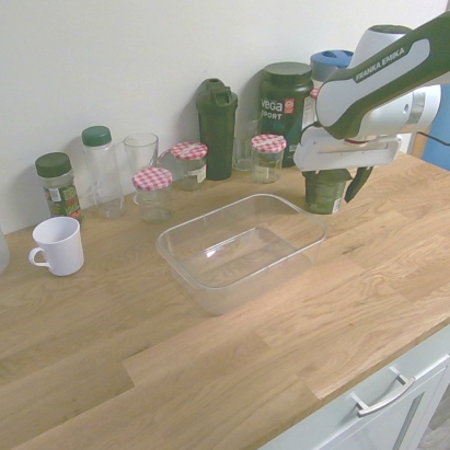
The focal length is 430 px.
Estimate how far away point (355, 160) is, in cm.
80.9
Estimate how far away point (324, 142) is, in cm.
76.9
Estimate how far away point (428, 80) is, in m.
0.483
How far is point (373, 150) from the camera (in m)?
0.800
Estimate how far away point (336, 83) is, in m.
0.602
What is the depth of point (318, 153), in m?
0.784
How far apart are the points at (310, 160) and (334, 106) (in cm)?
19.2
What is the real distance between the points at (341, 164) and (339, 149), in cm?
3.5
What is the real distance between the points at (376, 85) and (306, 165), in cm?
26.8
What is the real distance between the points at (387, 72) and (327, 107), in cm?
10.5
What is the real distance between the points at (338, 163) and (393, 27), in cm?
24.0
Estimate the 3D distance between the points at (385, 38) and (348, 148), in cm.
20.1
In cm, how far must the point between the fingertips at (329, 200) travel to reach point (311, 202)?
4.8
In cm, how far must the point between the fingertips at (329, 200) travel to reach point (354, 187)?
5.5
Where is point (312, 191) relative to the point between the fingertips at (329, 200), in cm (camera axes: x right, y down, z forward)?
-4.7, -1.6, -4.2
